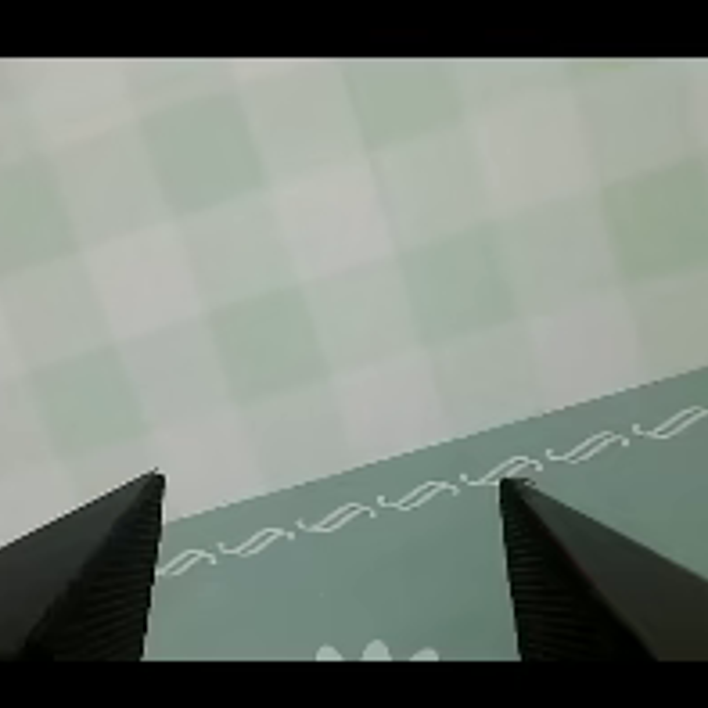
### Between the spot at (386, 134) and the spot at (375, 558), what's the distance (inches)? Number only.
6.6

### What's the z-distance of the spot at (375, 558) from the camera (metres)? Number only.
0.354

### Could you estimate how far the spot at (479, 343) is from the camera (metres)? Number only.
0.336

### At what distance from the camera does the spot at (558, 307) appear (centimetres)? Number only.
33.1

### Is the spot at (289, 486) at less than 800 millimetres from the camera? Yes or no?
yes

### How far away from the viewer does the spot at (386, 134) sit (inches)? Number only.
12.8

